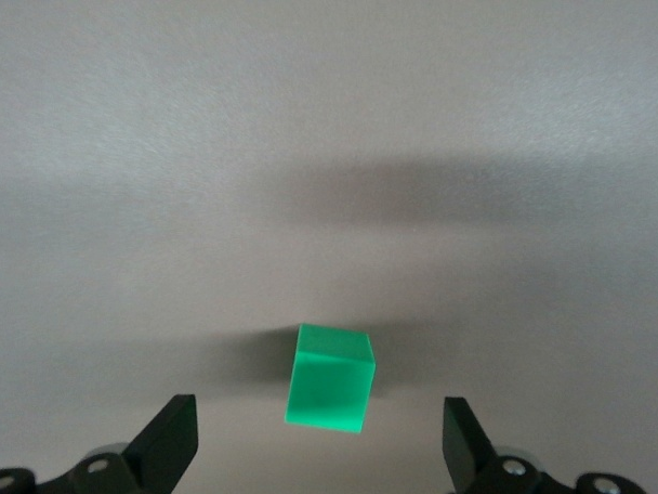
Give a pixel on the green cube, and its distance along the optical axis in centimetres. (330, 378), 16.5 centimetres
